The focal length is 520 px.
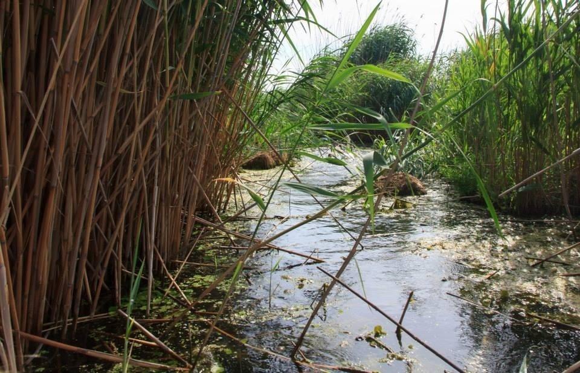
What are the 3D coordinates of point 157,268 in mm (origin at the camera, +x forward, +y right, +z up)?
(2270, -582, -359)

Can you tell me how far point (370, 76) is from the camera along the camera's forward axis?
642cm

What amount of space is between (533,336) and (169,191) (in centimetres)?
144

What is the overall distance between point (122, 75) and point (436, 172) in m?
4.58

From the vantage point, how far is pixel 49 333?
63.3 inches

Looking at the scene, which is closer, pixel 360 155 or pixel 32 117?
pixel 32 117

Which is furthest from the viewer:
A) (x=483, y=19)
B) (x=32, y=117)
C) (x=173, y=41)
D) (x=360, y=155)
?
(x=360, y=155)

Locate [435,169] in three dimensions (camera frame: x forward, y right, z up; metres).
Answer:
(5.16, 1.46, 0.17)

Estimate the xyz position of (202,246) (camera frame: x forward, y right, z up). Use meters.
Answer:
(2.79, -0.47, -0.33)

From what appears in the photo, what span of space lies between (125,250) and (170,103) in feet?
2.01

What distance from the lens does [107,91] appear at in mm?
1498

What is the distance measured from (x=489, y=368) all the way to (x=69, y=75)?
1.46 meters

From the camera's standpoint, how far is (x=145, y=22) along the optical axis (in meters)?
1.63

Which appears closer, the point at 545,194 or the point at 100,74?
the point at 100,74

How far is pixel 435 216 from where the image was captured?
3586 mm

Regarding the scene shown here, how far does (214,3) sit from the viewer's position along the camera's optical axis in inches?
72.7

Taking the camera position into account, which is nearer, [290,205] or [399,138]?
[290,205]

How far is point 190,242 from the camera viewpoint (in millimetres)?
2617

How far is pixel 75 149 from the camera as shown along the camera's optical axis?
4.88 ft

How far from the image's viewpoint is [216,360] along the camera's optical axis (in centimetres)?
158

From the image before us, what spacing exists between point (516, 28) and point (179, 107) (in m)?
2.08

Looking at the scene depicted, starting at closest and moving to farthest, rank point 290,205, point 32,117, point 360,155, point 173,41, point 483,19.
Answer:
point 32,117, point 173,41, point 483,19, point 290,205, point 360,155

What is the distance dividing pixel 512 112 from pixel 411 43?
9.36 m
